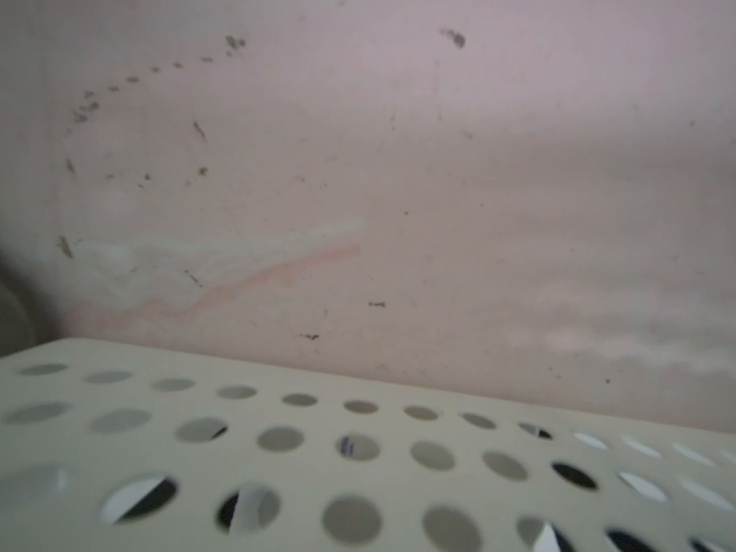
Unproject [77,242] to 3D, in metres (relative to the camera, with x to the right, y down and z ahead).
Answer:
(-0.082, -0.009, 0.094)

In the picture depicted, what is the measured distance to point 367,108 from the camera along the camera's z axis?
0.086 m

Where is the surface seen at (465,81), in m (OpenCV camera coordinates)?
(0.028, -0.051, 0.084)

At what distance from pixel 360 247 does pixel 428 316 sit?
0.094 ft

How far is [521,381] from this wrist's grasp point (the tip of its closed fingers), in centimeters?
4.5

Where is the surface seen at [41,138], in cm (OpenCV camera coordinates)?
(-8.8, -3.5, 9.0)

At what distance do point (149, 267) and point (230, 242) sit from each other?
0.024 metres

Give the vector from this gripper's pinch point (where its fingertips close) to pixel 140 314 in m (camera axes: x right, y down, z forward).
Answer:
(-0.074, -0.038, 0.000)

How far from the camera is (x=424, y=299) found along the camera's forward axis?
94 millimetres

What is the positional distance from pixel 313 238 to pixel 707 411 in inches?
5.48

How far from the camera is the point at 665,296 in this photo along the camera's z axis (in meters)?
0.092

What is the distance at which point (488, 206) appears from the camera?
8.9 cm

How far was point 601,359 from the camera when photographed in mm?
94

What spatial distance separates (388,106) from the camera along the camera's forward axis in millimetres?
86

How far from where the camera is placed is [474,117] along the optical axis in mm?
86

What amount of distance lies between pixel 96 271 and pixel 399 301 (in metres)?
0.088

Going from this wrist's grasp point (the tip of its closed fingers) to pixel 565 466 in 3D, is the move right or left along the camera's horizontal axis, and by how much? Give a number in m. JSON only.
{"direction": "right", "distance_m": 0.039}

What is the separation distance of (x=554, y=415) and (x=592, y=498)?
3.1 centimetres

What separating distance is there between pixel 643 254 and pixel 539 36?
0.069m

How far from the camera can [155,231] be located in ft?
0.305

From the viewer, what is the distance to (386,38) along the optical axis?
0.273ft
